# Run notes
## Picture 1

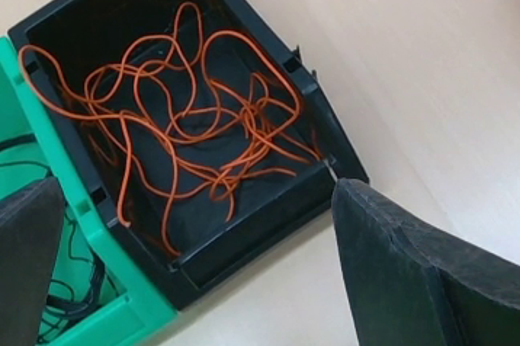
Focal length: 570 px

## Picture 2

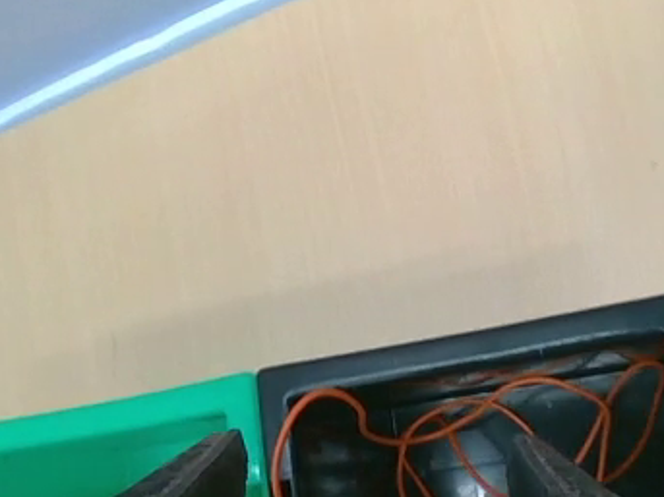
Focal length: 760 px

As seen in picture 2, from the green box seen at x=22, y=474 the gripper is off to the right.
